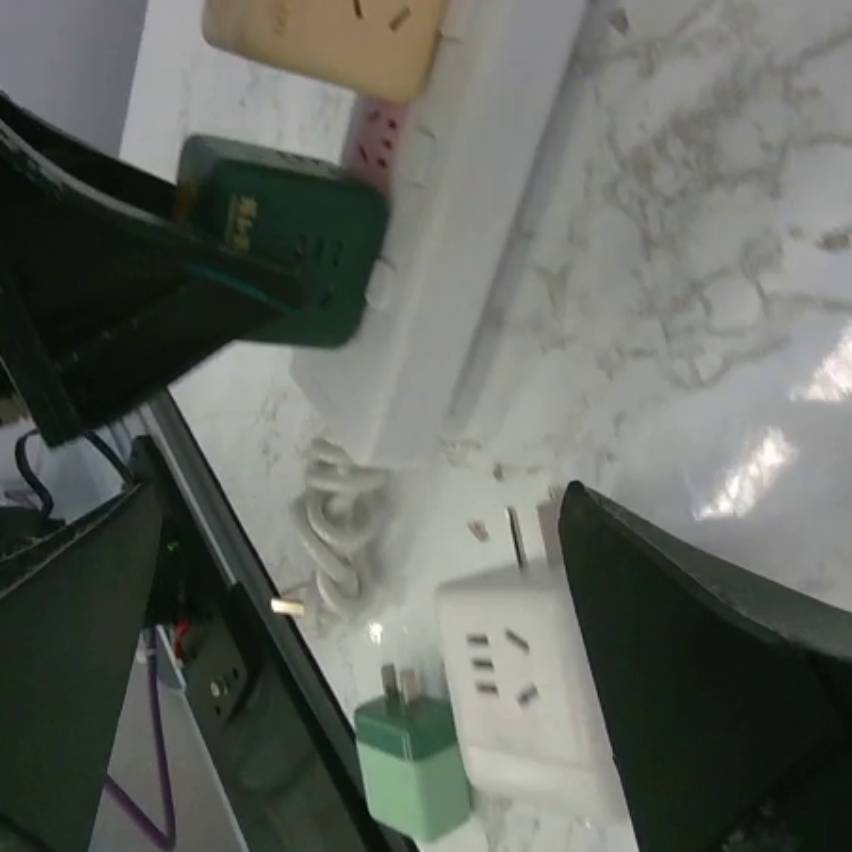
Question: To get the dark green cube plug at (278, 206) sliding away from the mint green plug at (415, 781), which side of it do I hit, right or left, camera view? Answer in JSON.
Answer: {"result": "right"}

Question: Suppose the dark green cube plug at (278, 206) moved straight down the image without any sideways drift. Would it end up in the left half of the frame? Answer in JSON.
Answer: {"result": "yes"}

